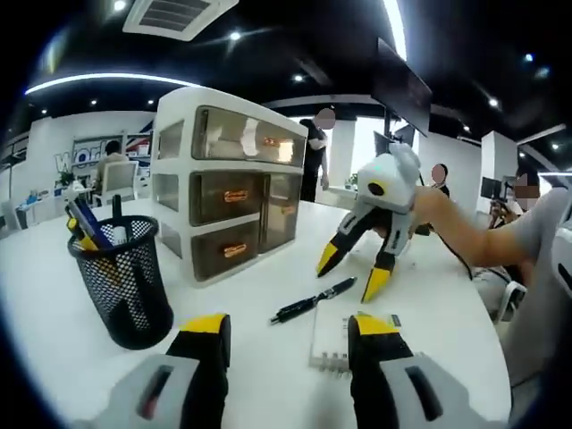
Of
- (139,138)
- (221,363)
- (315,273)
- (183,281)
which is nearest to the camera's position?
(221,363)

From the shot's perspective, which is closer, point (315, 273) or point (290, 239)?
point (315, 273)

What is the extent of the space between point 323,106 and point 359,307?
16.223ft

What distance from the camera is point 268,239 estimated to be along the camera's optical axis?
30.5 cm

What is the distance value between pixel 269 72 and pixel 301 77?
0.646 metres

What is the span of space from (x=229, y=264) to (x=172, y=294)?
0.086m

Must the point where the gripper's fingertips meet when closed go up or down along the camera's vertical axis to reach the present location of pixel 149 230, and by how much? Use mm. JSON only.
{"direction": "up", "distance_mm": 47}

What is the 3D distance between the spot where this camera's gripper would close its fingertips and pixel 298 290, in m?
0.109

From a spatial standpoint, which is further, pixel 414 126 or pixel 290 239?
pixel 414 126

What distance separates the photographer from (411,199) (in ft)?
0.673

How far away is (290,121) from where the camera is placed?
0.271 meters

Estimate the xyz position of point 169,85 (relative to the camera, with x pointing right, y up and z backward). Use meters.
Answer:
(-2.601, 3.022, -2.568)

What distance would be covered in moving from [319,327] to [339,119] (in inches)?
200.37

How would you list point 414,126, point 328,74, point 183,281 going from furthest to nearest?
point 328,74 → point 414,126 → point 183,281

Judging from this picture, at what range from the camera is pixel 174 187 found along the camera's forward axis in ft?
0.613

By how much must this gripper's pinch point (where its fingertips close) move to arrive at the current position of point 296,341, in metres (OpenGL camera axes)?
(0.008, -0.055, -0.024)

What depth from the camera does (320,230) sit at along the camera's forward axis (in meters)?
0.480

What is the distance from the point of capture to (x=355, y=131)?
3995mm

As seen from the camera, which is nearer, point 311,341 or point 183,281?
point 311,341

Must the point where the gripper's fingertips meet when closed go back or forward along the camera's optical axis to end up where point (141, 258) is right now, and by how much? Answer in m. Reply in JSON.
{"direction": "back", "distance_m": 0.019}

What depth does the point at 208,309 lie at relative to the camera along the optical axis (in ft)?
0.565

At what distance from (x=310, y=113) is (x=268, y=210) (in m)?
4.915

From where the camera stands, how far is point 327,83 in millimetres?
3041

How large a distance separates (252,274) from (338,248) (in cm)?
12.5

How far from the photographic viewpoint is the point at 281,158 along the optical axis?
0.282 meters

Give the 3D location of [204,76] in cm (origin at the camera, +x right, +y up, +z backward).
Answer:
(-169.5, 294.7, -255.9)

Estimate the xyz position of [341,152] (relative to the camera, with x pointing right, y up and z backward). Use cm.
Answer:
(128.7, 181.4, -431.5)
